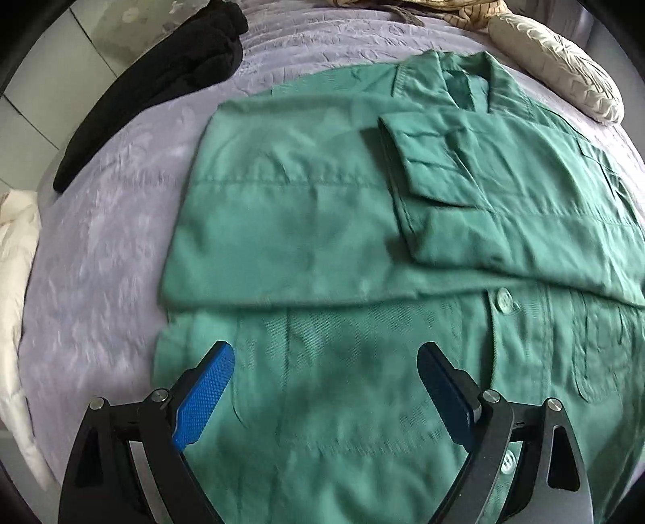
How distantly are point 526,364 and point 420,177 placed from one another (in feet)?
0.493

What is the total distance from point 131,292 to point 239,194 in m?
0.122

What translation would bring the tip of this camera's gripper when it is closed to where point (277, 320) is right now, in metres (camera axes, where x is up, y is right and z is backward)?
(0.007, -0.029, -0.016)

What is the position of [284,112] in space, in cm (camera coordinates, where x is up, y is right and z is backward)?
(14.4, -3.7, -18.6)

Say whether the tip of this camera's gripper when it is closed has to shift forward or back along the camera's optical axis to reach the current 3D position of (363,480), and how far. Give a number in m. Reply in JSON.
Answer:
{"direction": "back", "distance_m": 0.029}

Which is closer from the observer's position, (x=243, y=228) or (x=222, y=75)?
(x=243, y=228)

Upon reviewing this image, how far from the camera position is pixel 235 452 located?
119 mm

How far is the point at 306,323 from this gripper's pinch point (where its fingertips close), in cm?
1.8

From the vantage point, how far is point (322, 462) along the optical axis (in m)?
0.110

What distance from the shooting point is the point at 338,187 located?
0.165 metres

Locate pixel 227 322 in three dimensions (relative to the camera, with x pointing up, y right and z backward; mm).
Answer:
(-30, -62, -147)

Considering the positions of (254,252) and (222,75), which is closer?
(254,252)

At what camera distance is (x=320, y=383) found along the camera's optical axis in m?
0.131

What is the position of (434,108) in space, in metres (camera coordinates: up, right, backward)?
(0.152, 0.099, -0.175)

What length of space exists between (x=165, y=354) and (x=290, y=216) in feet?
0.425

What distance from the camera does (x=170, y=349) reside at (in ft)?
0.455

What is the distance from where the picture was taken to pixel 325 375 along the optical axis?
13.2 centimetres

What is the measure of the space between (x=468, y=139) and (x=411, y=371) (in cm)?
19.3

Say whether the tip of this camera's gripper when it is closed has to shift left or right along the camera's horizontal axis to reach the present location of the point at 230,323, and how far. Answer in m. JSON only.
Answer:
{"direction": "left", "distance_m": 0.060}

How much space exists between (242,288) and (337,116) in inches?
6.30

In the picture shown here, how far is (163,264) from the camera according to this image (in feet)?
0.539

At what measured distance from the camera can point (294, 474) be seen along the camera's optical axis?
0.107 m

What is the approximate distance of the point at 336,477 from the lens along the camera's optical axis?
10.4cm

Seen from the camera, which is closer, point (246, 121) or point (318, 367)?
point (318, 367)
